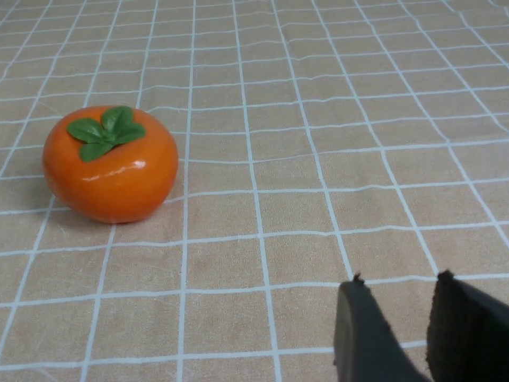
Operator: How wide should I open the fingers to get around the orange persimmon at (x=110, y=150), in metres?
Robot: ~0.083 metres
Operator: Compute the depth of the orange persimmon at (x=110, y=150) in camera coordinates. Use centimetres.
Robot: ~29.0 centimetres
